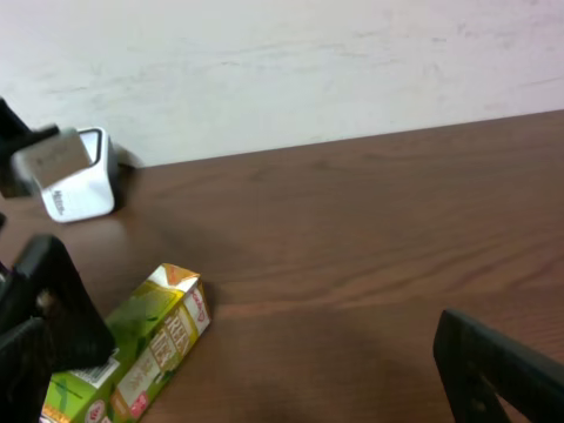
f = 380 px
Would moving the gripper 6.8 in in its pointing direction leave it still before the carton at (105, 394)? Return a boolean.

false

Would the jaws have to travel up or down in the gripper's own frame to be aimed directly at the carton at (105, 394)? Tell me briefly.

The gripper should go down.

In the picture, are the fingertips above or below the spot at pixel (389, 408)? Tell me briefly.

In the picture, the fingertips are above the spot at pixel (389, 408).

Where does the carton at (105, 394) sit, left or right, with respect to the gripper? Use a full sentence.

Compared with the jaws, the carton at (105, 394) is off to the left.

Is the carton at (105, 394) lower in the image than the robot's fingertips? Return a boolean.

True.

